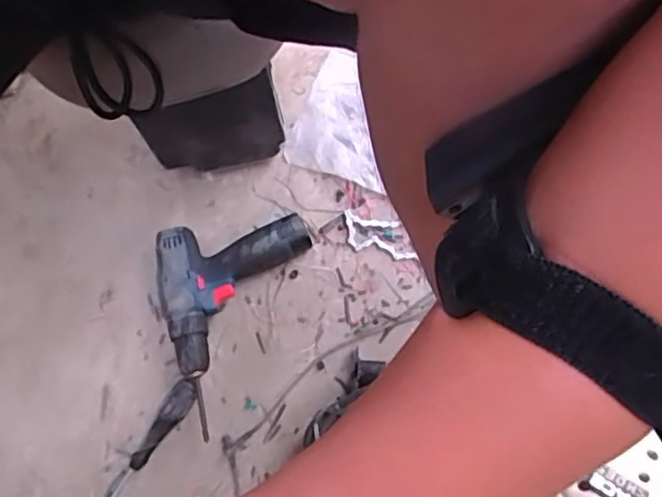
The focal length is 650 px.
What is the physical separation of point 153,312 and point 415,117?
63.9 cm

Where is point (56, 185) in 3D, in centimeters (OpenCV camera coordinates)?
(-36.5, -8.4, 88.1)

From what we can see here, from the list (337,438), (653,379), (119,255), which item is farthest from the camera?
(119,255)

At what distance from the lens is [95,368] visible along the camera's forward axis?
80.9 cm

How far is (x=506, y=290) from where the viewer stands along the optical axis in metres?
0.17

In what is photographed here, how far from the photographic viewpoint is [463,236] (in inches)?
7.25

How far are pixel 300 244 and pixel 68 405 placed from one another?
0.34 meters

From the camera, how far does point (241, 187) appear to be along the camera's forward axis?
0.87 meters

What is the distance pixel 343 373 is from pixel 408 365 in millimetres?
619

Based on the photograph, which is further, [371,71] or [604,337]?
[371,71]

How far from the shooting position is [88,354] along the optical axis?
0.81 m

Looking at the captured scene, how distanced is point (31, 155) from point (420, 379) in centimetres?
85.9

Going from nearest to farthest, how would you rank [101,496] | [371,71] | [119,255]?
1. [371,71]
2. [101,496]
3. [119,255]

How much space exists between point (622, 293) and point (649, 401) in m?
0.03

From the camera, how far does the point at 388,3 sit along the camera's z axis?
21.2 cm

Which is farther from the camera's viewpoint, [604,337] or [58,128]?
[58,128]

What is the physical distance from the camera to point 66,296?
836 millimetres

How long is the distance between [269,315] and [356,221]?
0.16 metres

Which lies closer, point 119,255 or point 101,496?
point 101,496

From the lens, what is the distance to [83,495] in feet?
2.48

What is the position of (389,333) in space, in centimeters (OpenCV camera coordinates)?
(7.2, 10.5, 80.1)

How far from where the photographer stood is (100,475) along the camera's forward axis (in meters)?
0.76

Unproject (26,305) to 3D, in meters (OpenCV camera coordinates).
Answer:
(-0.384, 0.071, 0.837)
